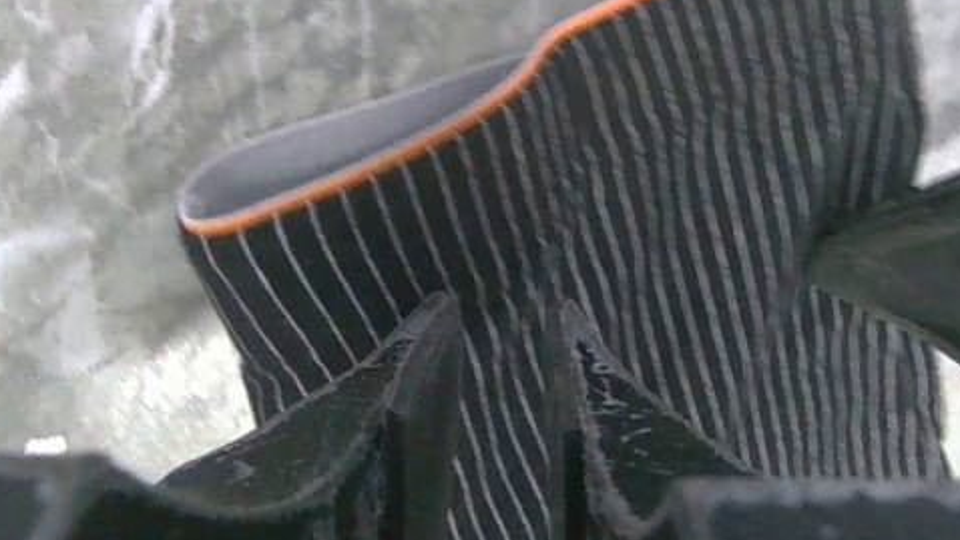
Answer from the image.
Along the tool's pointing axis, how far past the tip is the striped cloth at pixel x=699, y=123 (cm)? I'd say 4.9 centimeters.
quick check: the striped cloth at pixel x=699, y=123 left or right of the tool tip I'd say right.
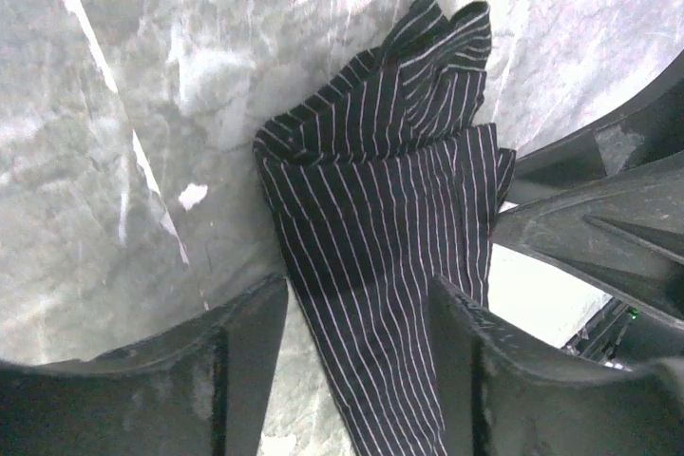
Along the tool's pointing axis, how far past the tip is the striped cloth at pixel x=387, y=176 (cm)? I'd say 3.6 centimeters.
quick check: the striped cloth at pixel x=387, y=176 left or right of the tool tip I'd say right.
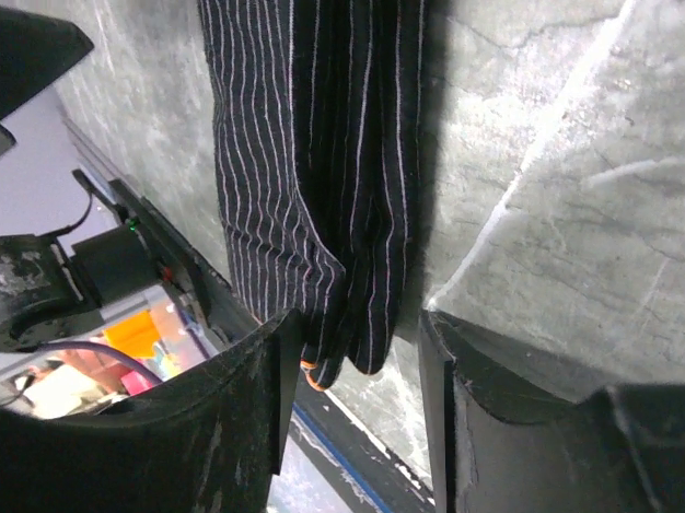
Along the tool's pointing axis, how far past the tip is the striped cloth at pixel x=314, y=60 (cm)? I'd say 2.8 centimeters.
